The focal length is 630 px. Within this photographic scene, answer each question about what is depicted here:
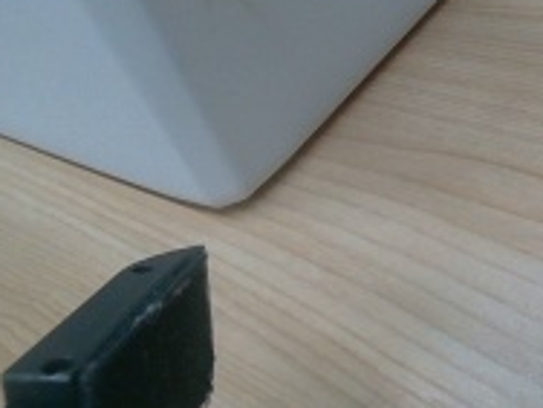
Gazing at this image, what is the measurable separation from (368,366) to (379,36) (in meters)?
0.12

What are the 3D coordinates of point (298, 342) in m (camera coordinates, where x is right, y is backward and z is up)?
(0.007, -0.156, -0.035)

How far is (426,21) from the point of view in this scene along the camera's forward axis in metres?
0.24

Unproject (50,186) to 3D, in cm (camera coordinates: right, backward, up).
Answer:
(-7.8, -24.9, 0.6)

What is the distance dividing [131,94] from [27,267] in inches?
3.14

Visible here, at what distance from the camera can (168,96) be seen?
0.553 ft

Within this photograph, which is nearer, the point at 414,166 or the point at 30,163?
the point at 414,166

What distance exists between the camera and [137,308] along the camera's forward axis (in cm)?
7.8

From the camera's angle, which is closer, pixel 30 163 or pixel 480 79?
pixel 480 79

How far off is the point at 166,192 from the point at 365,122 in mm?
68

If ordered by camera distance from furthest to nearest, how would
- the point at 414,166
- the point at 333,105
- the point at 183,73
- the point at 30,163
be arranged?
1. the point at 30,163
2. the point at 333,105
3. the point at 414,166
4. the point at 183,73

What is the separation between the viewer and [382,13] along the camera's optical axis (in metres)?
0.21

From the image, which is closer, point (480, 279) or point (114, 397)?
point (114, 397)

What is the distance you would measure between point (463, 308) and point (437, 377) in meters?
0.02

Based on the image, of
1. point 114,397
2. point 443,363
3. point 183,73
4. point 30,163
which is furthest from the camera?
point 30,163

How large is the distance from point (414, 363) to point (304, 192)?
0.07 meters

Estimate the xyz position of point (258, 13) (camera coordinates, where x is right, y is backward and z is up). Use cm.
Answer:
(-0.2, -17.6, 5.1)

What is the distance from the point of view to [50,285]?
0.681ft

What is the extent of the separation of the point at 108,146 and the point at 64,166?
5.4 centimetres

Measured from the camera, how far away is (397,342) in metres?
0.14

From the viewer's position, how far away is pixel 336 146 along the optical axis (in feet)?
0.68

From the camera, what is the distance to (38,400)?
65 mm

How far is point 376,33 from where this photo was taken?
21.6 centimetres
